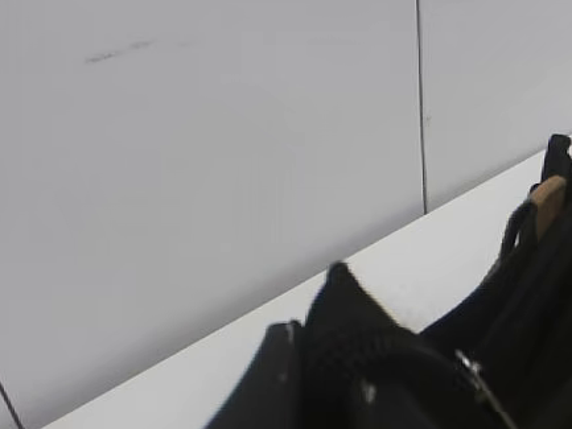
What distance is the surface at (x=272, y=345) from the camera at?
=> 11cm
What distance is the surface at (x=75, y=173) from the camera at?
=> 42cm
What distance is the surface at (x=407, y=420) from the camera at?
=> 8cm
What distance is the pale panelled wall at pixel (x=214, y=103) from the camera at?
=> 46cm
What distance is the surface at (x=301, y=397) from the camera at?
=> 10cm
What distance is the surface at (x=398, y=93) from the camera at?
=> 56cm
